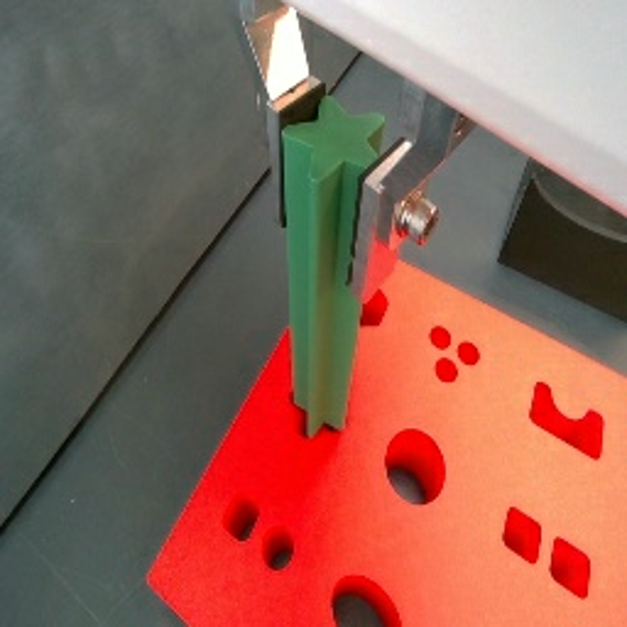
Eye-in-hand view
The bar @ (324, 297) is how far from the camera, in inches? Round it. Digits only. 6
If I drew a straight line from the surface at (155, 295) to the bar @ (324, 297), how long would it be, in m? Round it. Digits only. 0.23
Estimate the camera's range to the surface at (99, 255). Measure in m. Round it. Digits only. 0.31
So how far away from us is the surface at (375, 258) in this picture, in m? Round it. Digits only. 0.12
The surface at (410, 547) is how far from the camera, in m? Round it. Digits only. 0.21
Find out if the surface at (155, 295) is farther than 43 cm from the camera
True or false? False
